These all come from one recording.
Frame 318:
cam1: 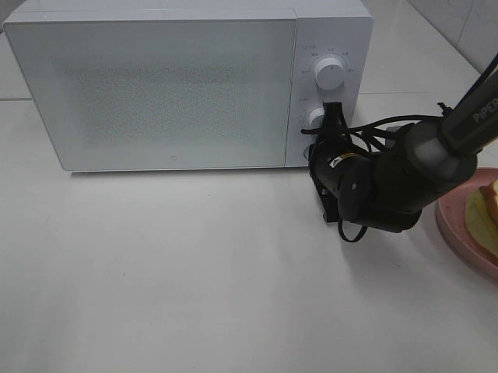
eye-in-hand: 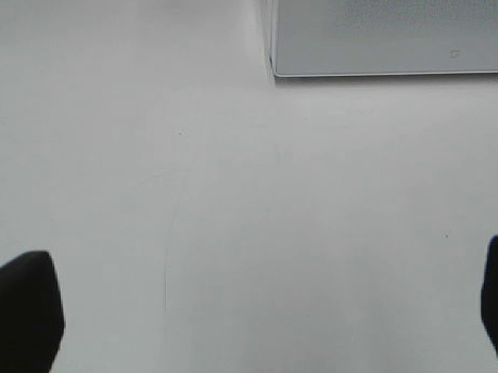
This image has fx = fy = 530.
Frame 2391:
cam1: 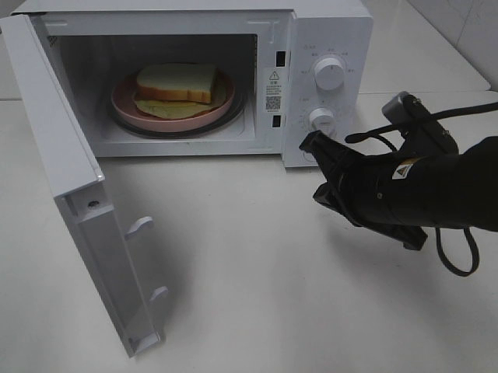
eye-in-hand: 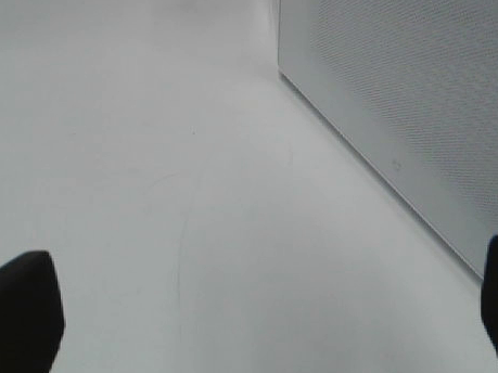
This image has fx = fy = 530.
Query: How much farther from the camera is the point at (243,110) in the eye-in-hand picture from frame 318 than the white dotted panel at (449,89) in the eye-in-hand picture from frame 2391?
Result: 17.2 centimetres
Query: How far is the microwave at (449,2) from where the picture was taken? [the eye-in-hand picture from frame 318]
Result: 46.9 centimetres
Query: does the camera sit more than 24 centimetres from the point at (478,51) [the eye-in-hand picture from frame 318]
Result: Yes
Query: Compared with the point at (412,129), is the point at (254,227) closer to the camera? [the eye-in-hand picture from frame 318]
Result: Yes
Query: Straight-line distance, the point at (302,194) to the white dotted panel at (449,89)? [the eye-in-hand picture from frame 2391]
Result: 16.0 centimetres
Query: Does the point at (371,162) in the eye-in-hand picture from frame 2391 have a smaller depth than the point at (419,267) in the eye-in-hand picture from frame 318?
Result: No
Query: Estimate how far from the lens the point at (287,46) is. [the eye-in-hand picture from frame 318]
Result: 49.4 centimetres
